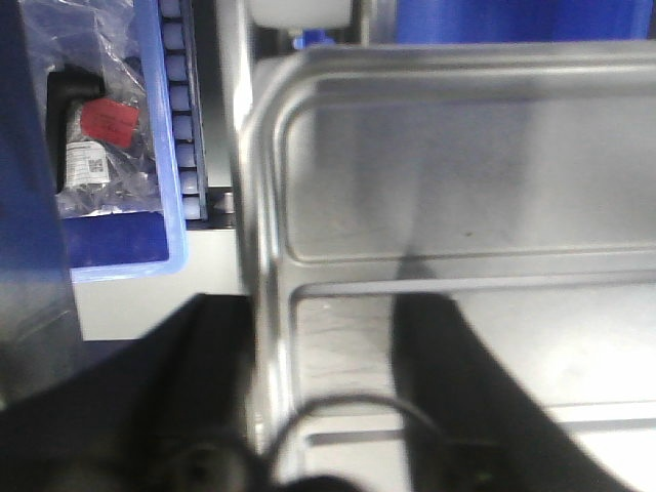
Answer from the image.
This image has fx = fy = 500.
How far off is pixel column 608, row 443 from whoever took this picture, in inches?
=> ~5.1 in.
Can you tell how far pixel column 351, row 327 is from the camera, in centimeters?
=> ~11.8 cm.
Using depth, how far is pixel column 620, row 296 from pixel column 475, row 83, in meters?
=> ~0.064 m.
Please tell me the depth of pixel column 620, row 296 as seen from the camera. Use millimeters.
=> ~120 mm.
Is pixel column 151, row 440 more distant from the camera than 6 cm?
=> Yes.
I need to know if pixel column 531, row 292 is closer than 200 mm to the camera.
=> Yes.
